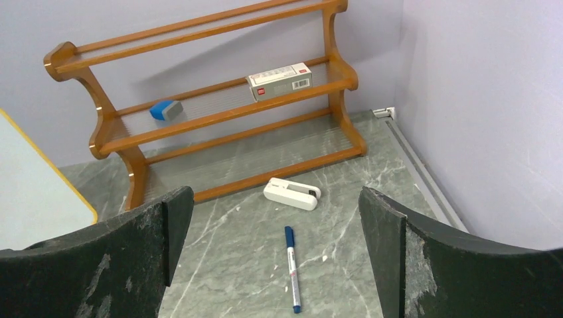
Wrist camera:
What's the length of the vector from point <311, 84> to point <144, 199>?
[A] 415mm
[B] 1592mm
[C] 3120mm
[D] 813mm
A
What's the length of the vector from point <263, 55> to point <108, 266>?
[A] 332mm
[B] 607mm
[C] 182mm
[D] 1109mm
B
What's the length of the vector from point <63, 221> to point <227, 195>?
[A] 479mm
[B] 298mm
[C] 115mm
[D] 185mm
B
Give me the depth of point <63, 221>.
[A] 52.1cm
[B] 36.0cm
A
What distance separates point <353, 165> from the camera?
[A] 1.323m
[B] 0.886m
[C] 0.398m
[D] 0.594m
D
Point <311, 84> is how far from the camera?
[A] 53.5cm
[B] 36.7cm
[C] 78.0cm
A
